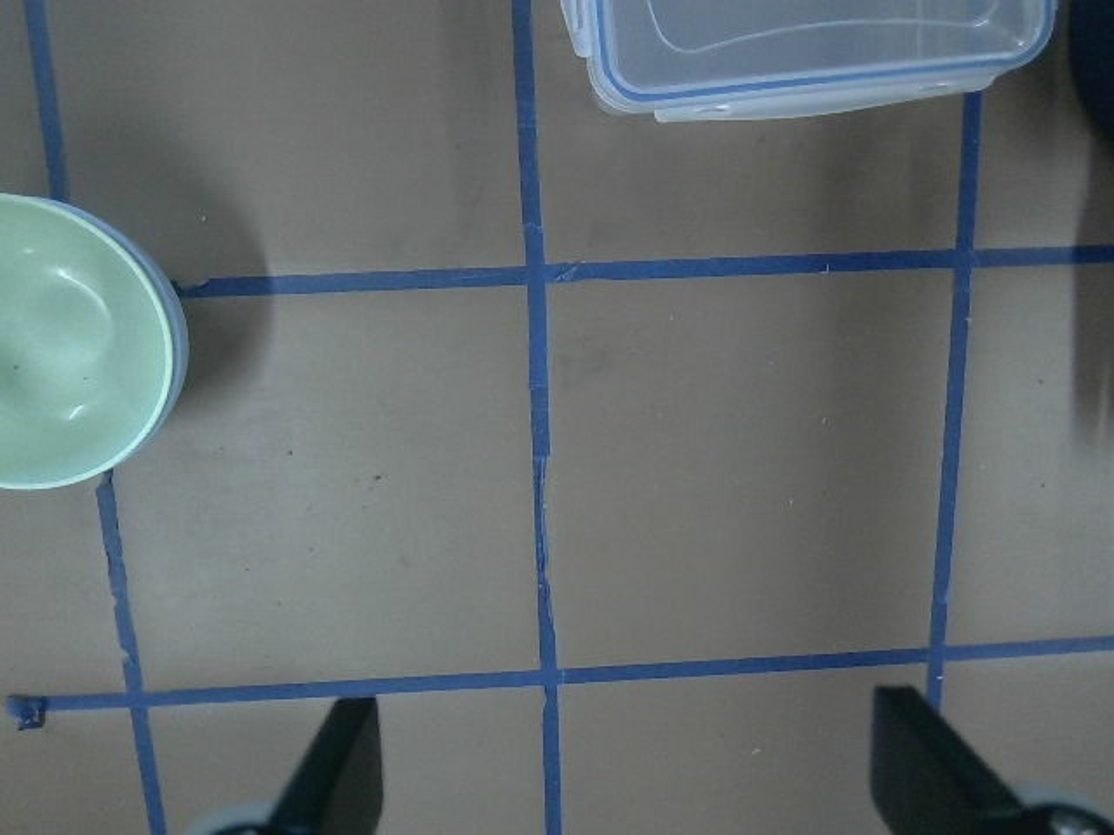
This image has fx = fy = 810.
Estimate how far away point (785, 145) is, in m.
0.430
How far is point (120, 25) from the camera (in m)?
0.405
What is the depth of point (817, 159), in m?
0.432
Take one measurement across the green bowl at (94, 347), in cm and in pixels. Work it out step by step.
Physical span ≈ 12.1 cm
Edge pixels: (93, 218), (93, 475)
Span in the image = 475 − 218 = 257 px
